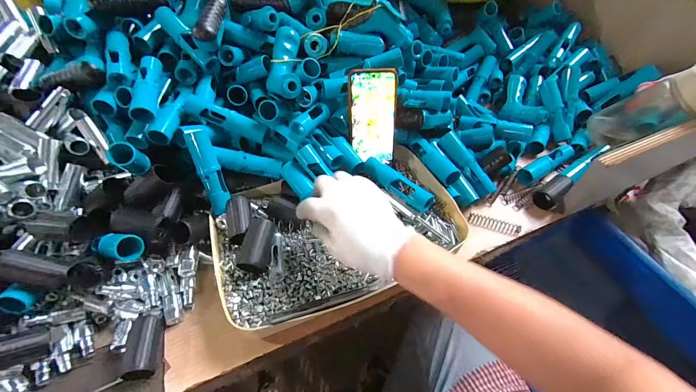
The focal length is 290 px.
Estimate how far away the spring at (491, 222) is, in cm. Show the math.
Edge pixels: (467, 217), (520, 232)
Physical size parallel to the image plane: about 8.6 cm
Size in pixels = sqrt((520 - 467)^2 + (232 - 217)^2) = 55 px
Distance = focal length * physical size / size in pixels = 290 * 8.6 / 55 = 45.3 cm
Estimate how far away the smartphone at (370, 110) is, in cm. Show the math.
Edge pixels: (382, 68), (382, 163)
Physical size parallel to the image plane: about 15.1 cm
Size in pixels = 163 - 68 = 95 px
Distance = focal length * physical size / size in pixels = 290 * 15.1 / 95 = 46.1 cm
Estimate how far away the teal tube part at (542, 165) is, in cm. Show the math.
Edge pixels: (518, 182), (572, 146)
Physical size parallel to the image plane: about 11.2 cm
Size in pixels = sqrt((572 - 518)^2 + (182 - 146)^2) = 65 px
Distance = focal length * physical size / size in pixels = 290 * 11.2 / 65 = 50.0 cm
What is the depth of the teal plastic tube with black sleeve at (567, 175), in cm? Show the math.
Edge pixels: (539, 208), (602, 145)
Physical size parallel to the image plane: about 15.0 cm
Size in pixels = sqrt((602 - 539)^2 + (208 - 145)^2) = 89 px
Distance = focal length * physical size / size in pixels = 290 * 15.0 / 89 = 48.9 cm
